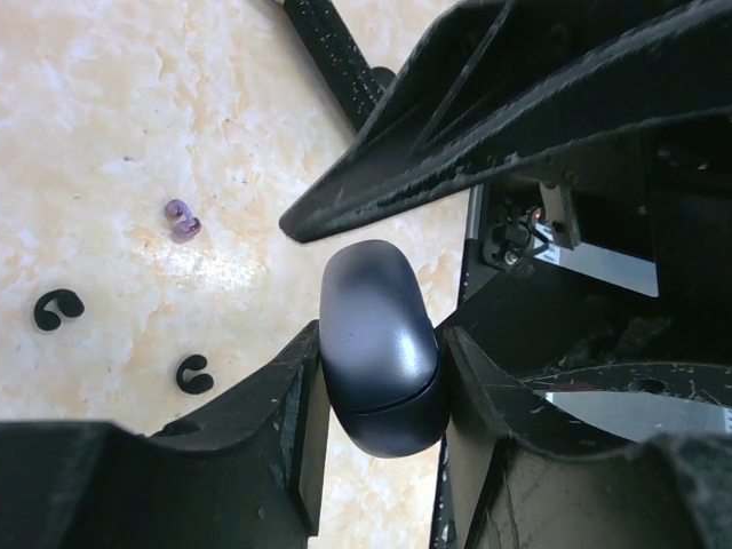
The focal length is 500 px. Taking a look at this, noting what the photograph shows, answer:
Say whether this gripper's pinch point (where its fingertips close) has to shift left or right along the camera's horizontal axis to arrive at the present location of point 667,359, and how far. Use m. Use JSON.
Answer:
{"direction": "right", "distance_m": 0.077}

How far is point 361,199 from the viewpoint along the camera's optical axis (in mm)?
114

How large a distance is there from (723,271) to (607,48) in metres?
0.076

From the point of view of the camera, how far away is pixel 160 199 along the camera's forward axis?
0.361 meters

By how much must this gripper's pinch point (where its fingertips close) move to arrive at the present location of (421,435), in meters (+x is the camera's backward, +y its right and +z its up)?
(0.039, 0.007, -0.017)

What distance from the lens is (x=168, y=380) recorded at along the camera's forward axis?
0.338 metres

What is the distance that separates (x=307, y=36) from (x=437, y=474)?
395 millimetres

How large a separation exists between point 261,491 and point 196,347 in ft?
0.997

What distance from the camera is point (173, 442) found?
0.062m

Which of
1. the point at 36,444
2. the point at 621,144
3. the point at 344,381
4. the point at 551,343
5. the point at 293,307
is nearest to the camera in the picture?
the point at 36,444

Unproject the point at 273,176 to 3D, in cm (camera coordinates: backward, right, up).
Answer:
(-40.9, -7.5, 8.0)

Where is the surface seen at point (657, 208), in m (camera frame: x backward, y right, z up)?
(-0.131, 0.079, 0.018)

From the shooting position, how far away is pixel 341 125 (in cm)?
45.3

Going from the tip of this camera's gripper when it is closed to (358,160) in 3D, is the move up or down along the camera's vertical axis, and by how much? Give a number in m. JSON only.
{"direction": "up", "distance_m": 0.048}

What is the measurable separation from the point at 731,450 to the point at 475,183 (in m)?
0.082

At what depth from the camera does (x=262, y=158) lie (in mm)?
407

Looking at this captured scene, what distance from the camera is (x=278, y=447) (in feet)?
0.252

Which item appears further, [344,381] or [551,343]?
[551,343]

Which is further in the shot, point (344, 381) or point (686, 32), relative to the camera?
point (344, 381)

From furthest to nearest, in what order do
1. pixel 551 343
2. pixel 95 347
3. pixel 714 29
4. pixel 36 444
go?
1. pixel 95 347
2. pixel 551 343
3. pixel 714 29
4. pixel 36 444

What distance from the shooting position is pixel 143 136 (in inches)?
14.35

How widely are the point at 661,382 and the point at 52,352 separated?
12.87 inches

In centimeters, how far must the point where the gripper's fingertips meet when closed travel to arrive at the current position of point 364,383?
4.5

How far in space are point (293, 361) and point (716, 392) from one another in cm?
11.6

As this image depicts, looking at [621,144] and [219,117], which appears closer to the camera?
[621,144]

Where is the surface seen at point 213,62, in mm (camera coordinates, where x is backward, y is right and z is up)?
(-404, -124, 172)

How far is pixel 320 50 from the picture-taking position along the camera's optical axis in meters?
0.426
